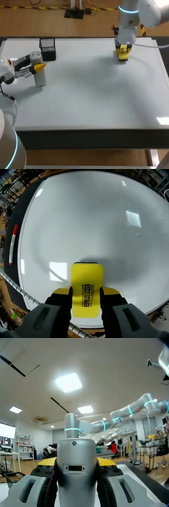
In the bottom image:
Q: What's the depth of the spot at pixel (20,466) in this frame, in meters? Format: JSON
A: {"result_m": 1.948}
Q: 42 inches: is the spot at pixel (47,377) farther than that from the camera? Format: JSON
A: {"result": true}
